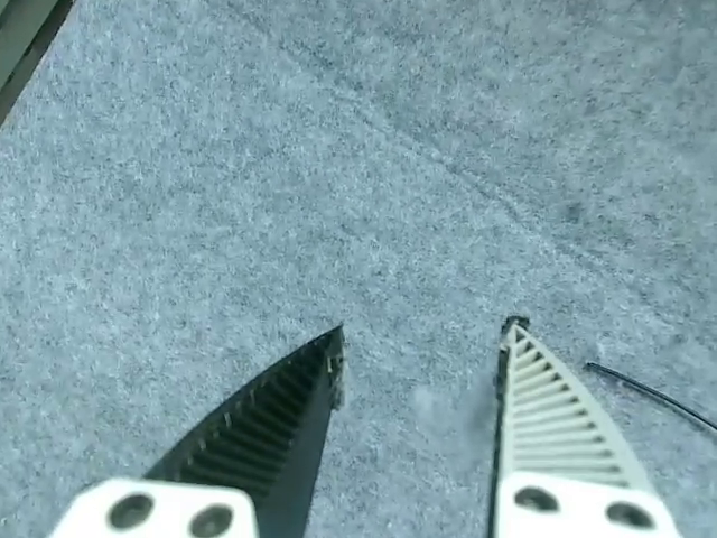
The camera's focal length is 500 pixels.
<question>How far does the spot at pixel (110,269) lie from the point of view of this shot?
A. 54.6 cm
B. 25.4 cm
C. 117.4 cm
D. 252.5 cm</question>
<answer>B</answer>
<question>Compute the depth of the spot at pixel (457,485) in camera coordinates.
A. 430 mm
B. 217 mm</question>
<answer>B</answer>
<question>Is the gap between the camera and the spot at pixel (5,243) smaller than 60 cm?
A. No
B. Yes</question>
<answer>B</answer>
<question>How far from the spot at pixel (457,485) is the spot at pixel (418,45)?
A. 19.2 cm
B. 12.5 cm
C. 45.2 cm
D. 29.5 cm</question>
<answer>A</answer>
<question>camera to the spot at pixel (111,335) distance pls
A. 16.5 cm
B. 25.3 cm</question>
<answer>B</answer>
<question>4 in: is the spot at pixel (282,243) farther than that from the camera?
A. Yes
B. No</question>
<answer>A</answer>
